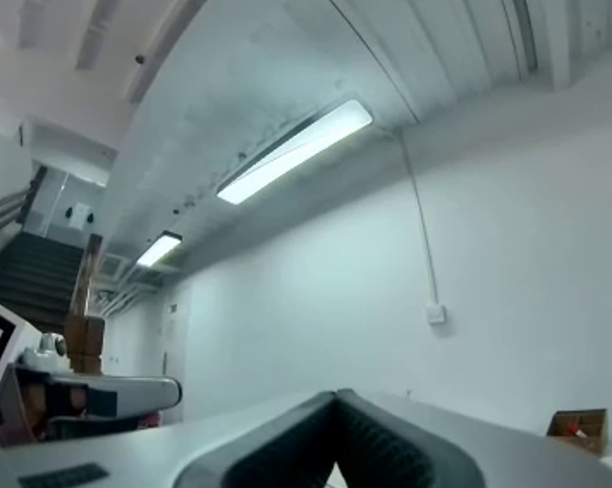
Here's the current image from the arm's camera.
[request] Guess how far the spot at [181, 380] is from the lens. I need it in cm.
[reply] approx. 295.9 centimetres
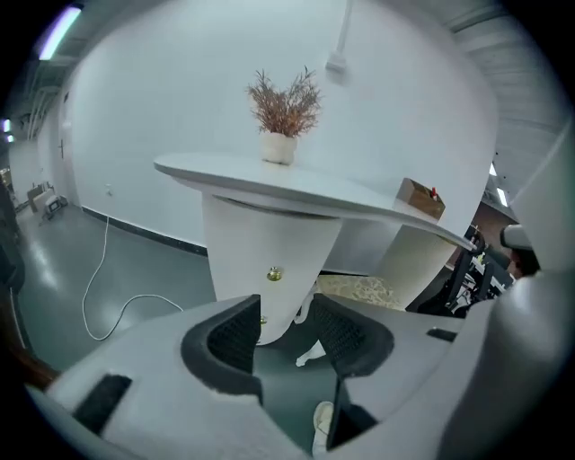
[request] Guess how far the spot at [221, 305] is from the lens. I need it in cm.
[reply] approx. 7.4 centimetres
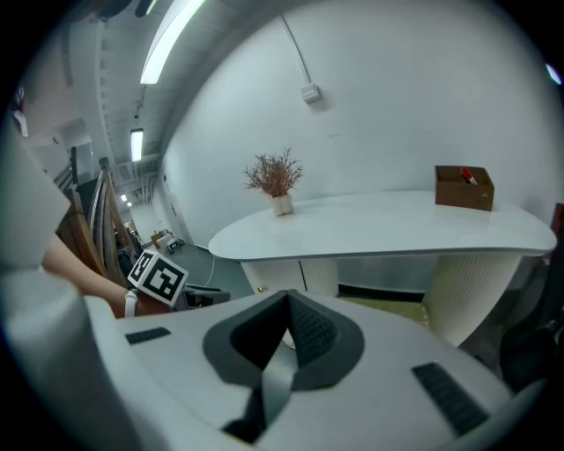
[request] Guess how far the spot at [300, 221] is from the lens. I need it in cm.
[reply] approx. 43.5 centimetres
